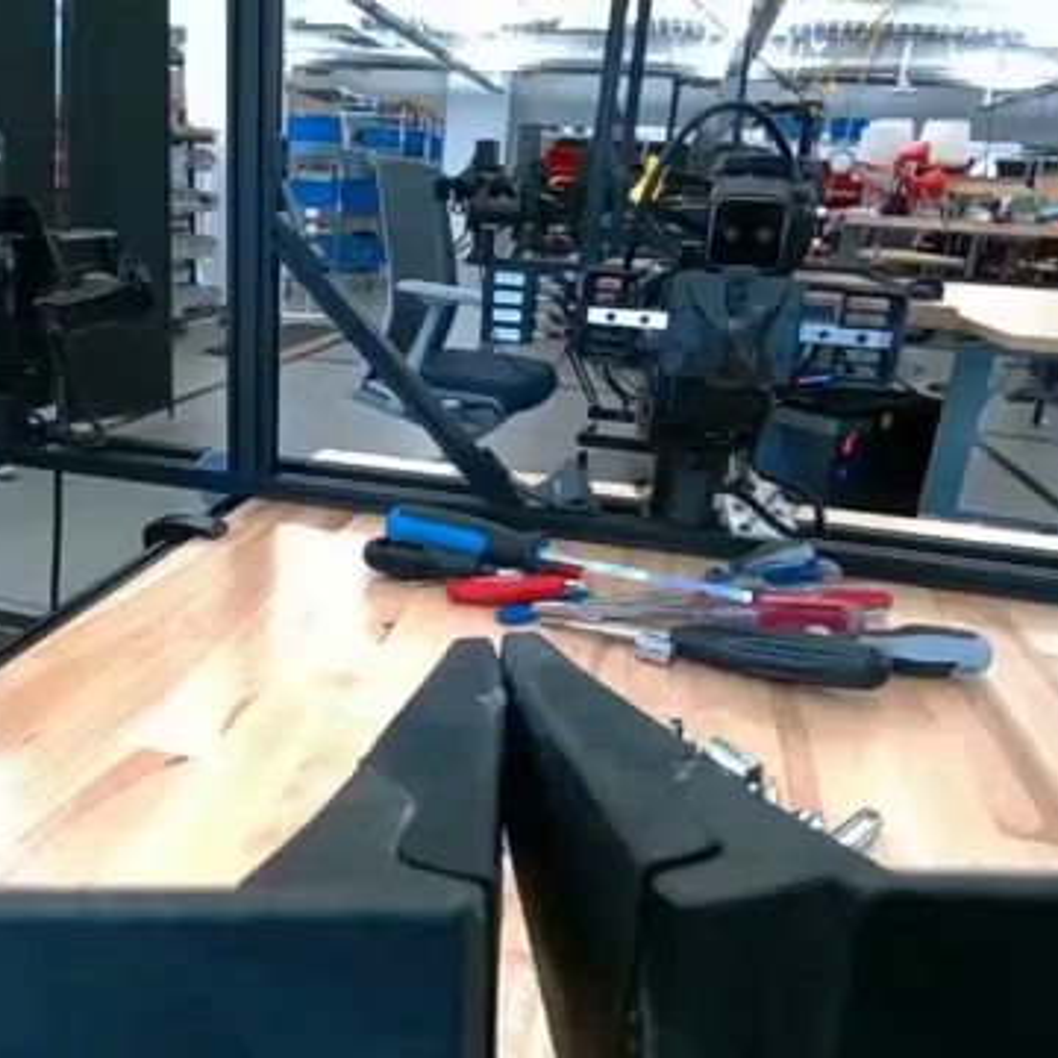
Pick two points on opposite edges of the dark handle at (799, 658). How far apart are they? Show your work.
Physical size ≈ 11.2 cm
Edges: (676, 647), (892, 667)
Size in the image = sqrt((892 - 676)^2 + (667 - 647)^2) = 217 px
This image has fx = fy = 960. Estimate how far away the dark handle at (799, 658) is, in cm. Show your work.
Depth = focal length * physical size / size in the image = 960 * 11.2 / 217 = 49.5 cm
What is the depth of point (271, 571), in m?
0.642
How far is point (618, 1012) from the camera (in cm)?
6.5
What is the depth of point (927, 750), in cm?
45.9
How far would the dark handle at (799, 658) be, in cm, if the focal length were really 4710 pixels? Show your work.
Depth = focal length * physical size / size in the image = 4710 * 11.2 / 217 = 243.1 cm
